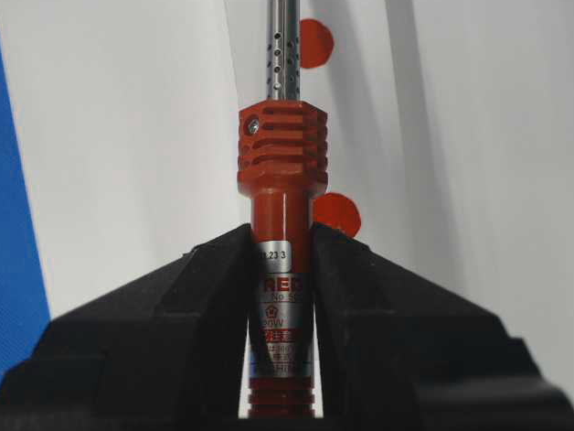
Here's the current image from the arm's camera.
I'd like the distance from the camera to pixel (249, 48). Measure in centimeters. Round it. Return JSON. Answer: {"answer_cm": 20}
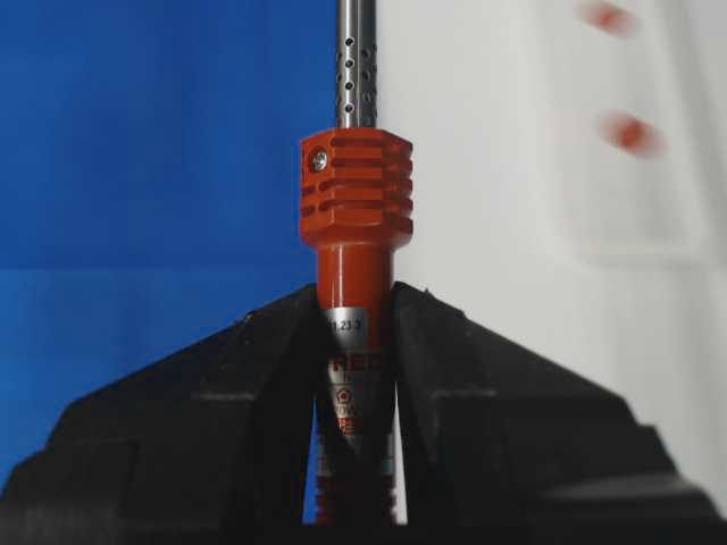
I'd like the distance from the camera to pixel (390, 151). Measure in centimeters. Round it. Return JSON. Answer: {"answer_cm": 15}
